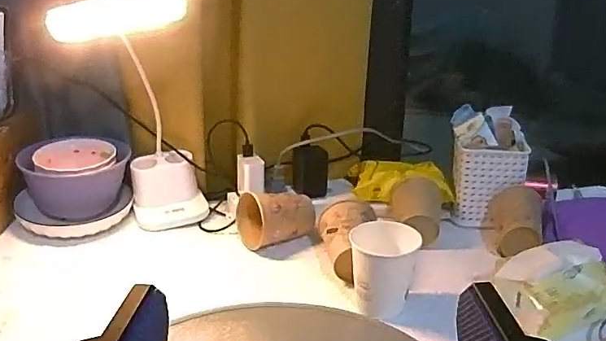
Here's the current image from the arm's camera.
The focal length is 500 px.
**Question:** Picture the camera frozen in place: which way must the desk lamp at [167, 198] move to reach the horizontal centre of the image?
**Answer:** right

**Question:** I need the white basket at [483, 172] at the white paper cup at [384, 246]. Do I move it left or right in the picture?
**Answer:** left

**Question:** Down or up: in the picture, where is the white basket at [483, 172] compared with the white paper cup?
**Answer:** up

